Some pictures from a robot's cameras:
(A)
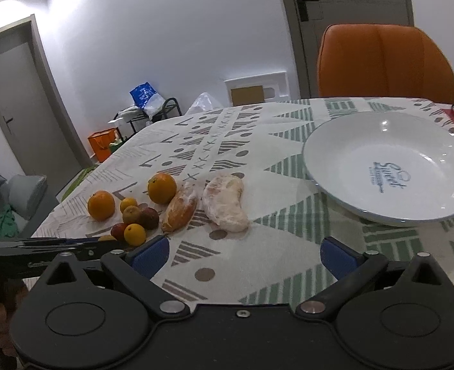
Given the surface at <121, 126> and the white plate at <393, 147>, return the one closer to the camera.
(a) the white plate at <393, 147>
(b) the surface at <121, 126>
a

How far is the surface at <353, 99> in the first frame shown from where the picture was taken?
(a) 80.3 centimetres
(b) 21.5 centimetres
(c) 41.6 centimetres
c

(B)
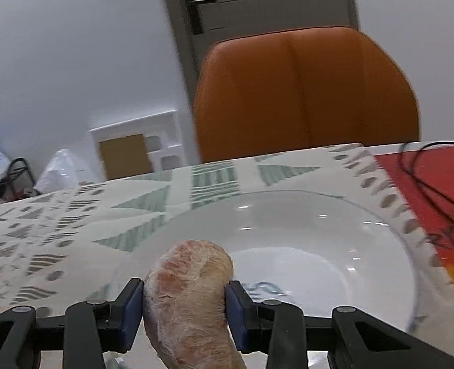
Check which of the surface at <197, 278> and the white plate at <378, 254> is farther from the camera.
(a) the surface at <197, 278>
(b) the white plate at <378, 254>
b

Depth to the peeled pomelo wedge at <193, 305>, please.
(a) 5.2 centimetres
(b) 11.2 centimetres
b

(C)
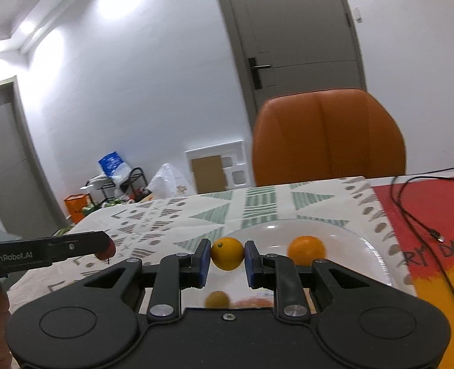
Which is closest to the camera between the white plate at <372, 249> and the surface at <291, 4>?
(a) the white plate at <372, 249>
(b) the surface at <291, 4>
a

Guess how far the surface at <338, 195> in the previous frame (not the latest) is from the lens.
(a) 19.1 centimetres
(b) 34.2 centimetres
b

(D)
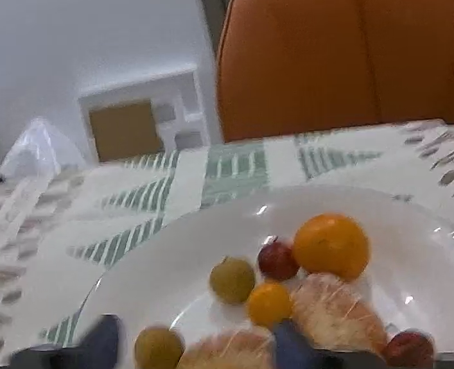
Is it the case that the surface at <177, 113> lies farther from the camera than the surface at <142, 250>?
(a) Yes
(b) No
a

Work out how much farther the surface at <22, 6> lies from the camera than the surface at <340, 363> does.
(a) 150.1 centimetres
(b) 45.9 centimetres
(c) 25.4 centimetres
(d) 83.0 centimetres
a

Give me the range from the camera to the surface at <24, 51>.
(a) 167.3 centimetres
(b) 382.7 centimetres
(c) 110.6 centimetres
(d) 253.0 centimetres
a

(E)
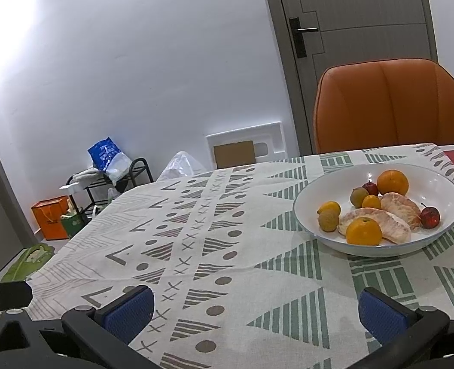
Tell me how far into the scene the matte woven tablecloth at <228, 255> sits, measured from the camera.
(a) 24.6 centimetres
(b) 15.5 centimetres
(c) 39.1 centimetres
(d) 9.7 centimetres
c

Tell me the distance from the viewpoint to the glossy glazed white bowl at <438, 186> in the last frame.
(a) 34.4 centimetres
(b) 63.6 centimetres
a

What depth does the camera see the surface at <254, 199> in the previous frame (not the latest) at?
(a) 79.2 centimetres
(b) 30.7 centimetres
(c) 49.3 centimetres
b

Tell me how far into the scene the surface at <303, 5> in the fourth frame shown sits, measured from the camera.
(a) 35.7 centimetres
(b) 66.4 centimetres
b

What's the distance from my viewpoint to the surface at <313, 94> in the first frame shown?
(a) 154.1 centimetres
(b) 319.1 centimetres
a

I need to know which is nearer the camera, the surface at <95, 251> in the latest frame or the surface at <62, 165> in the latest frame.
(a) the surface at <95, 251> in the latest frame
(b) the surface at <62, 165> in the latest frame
a

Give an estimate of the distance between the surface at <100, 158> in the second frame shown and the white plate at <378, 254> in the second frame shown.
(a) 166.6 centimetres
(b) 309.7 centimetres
a

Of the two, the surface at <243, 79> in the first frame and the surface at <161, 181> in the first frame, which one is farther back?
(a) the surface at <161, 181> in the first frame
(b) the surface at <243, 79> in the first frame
b

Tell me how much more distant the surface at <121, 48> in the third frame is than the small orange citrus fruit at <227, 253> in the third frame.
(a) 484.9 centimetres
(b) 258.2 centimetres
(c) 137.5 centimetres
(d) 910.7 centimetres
c

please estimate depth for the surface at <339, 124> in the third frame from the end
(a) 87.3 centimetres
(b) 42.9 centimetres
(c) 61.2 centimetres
c

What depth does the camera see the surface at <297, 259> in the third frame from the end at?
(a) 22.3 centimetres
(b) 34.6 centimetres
a

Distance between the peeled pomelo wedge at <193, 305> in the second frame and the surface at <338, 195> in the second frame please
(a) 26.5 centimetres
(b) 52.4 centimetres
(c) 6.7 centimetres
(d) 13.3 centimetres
a

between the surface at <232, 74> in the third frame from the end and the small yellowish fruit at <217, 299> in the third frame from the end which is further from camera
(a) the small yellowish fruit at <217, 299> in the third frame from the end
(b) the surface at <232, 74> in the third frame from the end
b

